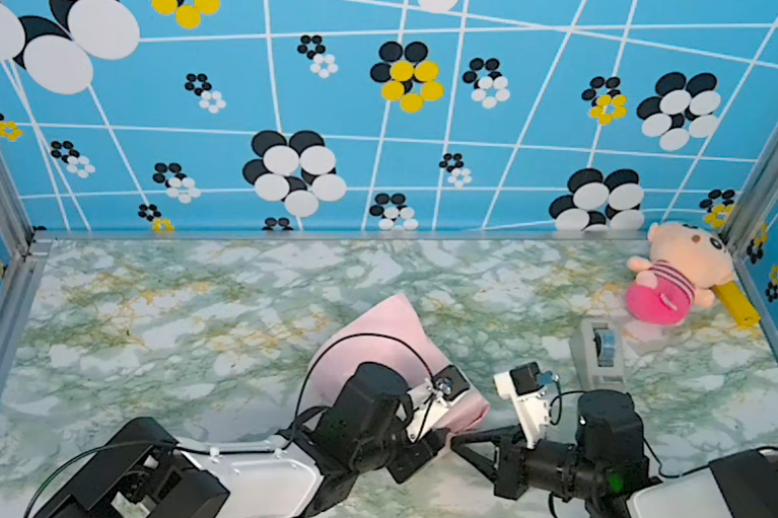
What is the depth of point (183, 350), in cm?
109.2
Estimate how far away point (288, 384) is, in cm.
104.8
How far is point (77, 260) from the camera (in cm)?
120.2
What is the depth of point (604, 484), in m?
0.774
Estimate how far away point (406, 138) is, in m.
1.131
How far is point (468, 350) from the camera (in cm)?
109.1
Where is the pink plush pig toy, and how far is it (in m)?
(684, 267), 1.099 m
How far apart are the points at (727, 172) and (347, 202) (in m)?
0.601
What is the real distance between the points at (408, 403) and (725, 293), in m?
0.652
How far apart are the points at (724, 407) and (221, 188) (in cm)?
80.9
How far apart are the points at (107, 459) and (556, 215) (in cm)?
93.8
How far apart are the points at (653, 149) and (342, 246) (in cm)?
50.1
